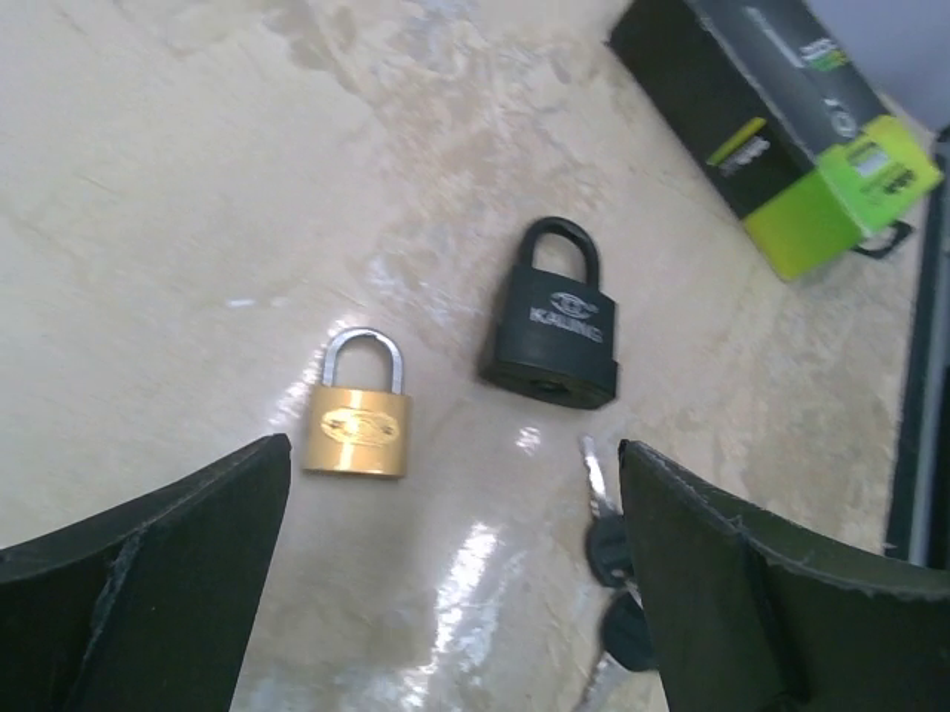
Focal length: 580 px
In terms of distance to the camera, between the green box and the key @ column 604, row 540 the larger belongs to the green box.
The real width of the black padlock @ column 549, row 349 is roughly 5.2 cm.
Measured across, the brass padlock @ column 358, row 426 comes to 3.5 cm.
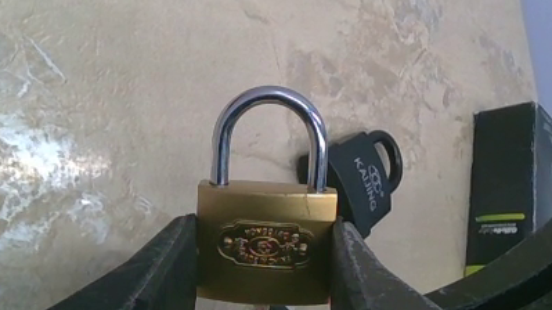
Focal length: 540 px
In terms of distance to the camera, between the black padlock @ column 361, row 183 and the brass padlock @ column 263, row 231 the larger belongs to the black padlock.
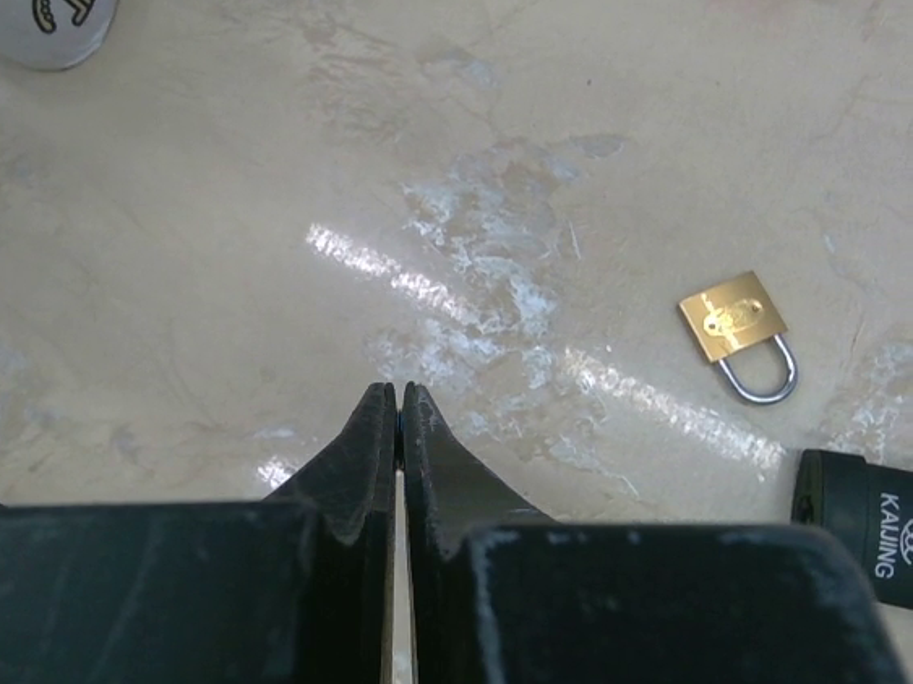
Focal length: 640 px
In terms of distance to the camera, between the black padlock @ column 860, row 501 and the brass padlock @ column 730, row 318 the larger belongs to the brass padlock.
